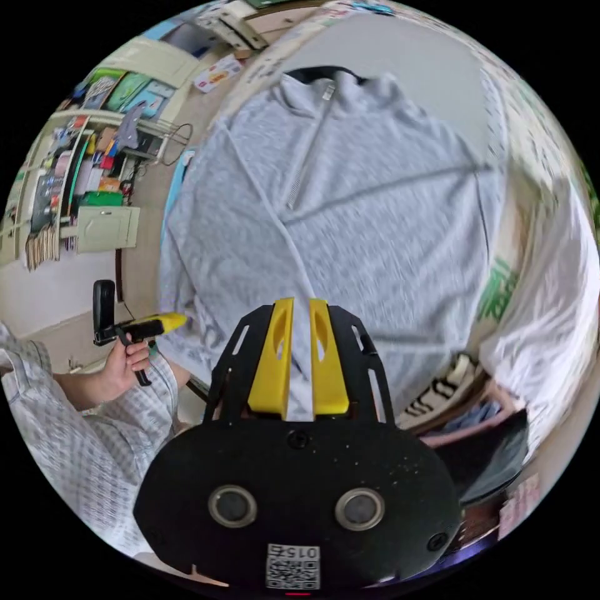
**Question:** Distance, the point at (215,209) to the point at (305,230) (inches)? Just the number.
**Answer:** 7.0

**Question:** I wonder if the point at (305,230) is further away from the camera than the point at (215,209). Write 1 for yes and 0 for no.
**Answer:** 0

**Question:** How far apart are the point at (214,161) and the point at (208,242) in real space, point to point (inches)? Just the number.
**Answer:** 6.6

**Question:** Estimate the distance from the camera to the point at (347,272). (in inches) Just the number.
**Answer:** 8.7

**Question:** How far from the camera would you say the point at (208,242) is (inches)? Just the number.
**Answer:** 10.9

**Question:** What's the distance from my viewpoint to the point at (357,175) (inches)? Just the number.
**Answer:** 7.3

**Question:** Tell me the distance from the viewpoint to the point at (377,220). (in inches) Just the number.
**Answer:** 7.6

